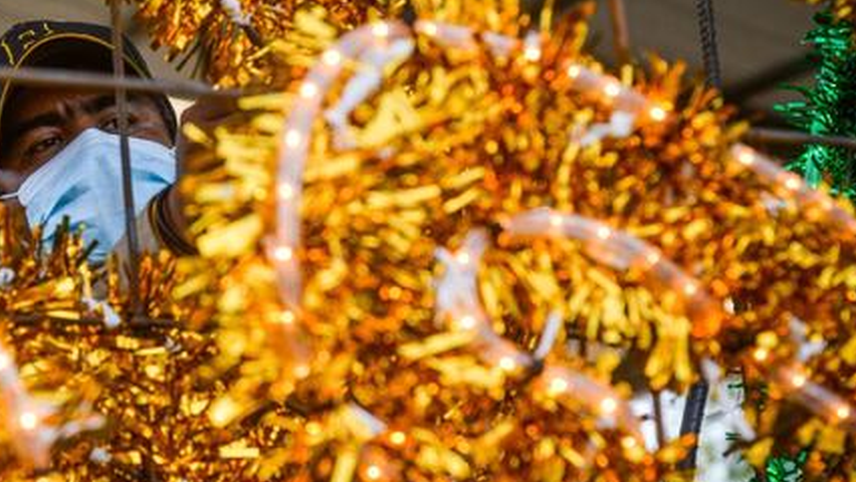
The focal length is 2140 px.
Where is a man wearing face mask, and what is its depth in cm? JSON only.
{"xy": [91, 201], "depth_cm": 220.6}
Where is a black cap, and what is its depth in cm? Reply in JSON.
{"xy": [35, 57], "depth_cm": 231.9}
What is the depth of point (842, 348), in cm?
152.0
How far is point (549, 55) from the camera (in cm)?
150.8
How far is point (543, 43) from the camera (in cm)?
150.9
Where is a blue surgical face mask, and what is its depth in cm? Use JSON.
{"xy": [95, 187], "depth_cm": 221.4}
